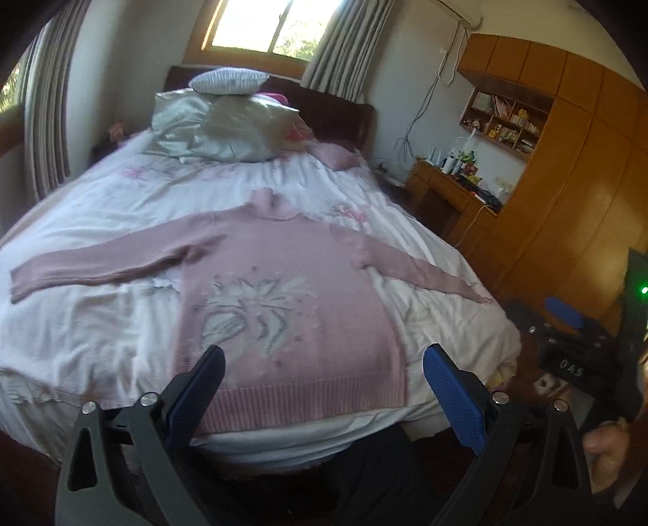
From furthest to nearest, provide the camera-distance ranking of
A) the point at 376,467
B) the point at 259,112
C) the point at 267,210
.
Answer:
1. the point at 259,112
2. the point at 267,210
3. the point at 376,467

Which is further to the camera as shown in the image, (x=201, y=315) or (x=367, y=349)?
(x=367, y=349)

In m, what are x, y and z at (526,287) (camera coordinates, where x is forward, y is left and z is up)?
(1.366, -1.470, -0.091)

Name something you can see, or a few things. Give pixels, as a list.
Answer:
- bed [81,336]

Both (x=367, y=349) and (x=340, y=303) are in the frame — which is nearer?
(x=367, y=349)

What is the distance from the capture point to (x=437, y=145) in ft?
7.803

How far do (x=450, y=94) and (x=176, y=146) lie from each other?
2.742m

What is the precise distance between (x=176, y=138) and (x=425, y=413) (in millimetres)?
1409

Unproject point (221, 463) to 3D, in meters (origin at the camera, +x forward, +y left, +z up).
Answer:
(0.346, 0.198, -0.363)

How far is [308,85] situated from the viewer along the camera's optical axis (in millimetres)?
1581

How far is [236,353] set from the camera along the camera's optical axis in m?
0.377

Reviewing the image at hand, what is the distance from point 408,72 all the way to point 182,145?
7.250 feet

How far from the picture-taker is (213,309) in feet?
1.371

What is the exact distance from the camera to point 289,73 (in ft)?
5.170

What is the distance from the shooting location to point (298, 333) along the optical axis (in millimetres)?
445

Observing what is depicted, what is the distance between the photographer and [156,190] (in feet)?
2.031

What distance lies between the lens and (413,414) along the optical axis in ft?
1.529

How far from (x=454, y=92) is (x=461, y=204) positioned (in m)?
1.426
